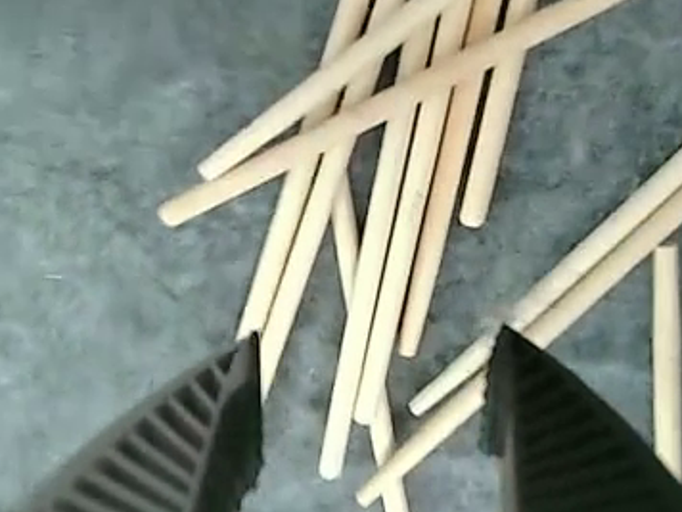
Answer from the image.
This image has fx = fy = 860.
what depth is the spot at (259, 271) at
Estimated at 0.198 meters.
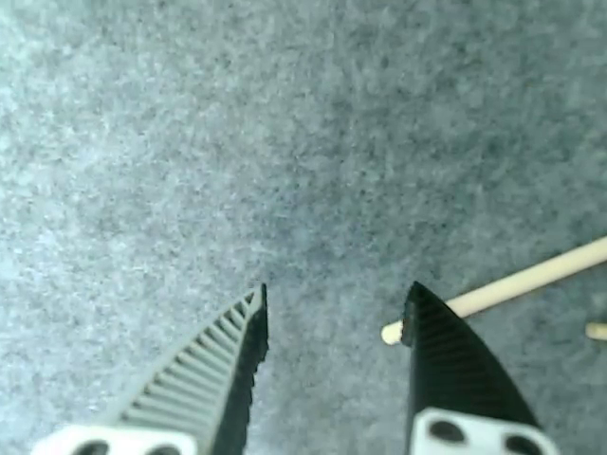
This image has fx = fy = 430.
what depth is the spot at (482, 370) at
Estimated at 0.089 meters.
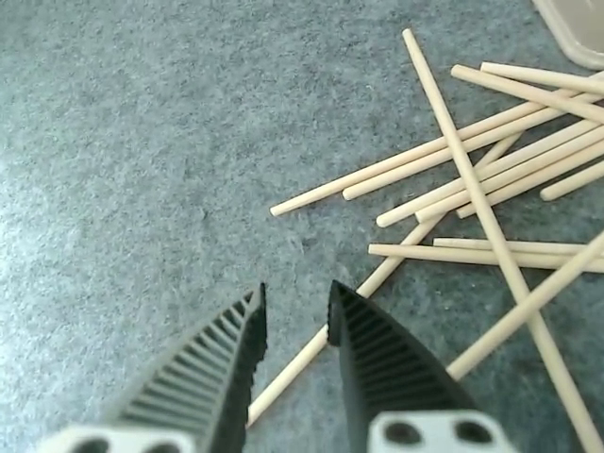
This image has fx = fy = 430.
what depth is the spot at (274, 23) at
Estimated at 0.268 meters.
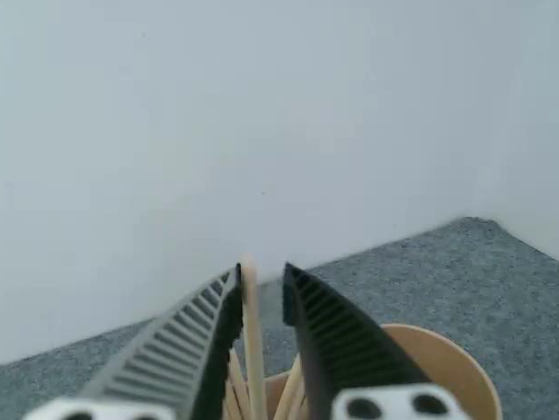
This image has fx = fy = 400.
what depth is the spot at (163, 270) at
Estimated at 0.435 meters.
